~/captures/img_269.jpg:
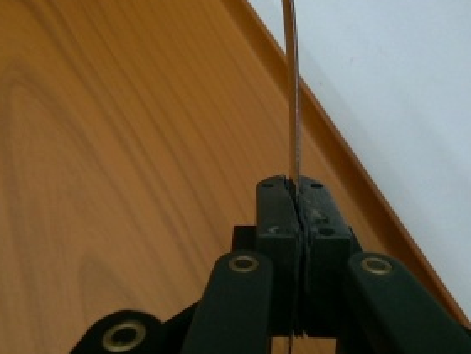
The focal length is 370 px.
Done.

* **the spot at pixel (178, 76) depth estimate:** 18.2cm
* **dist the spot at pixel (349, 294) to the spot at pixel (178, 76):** 14.3cm
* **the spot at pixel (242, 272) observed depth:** 7.0cm
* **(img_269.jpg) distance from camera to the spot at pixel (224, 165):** 16.4cm
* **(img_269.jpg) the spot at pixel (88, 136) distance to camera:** 17.1cm
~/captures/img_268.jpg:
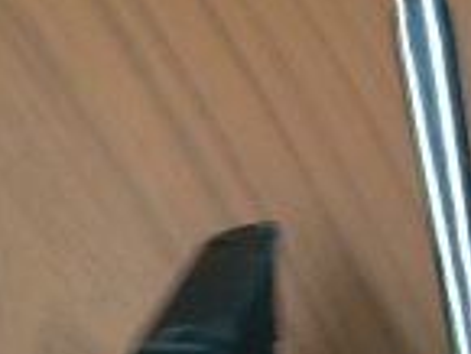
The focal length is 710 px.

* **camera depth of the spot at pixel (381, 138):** 12.6cm
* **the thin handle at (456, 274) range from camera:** 11.5cm
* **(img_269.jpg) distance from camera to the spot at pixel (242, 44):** 18.8cm
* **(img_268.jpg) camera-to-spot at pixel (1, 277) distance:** 13.1cm
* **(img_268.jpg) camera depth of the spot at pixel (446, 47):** 12.9cm
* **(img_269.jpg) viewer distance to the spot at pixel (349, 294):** 6.8cm
